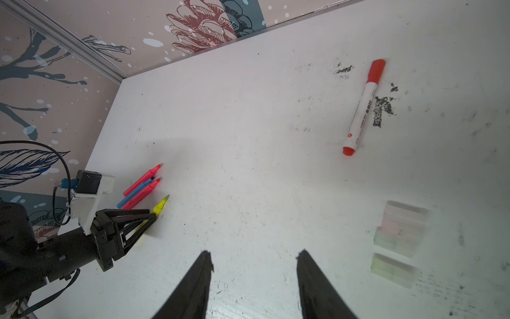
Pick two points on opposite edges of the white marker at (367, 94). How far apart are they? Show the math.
Physical size ≈ 14.6 cm
Edges: (347, 155), (380, 59)
Apparent size = sqrt((380 - 347)^2 + (155 - 59)^2) = 102 px
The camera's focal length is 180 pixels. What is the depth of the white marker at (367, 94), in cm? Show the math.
Distance = focal length * physical size / apparent size = 180 * 14.6 / 102 = 25.8 cm
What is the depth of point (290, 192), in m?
0.276
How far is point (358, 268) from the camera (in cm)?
21.3
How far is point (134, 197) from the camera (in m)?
0.413
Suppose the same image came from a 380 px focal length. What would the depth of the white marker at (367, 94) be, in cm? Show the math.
Distance = focal length * physical size / apparent size = 380 * 14.6 / 102 = 54.4 cm
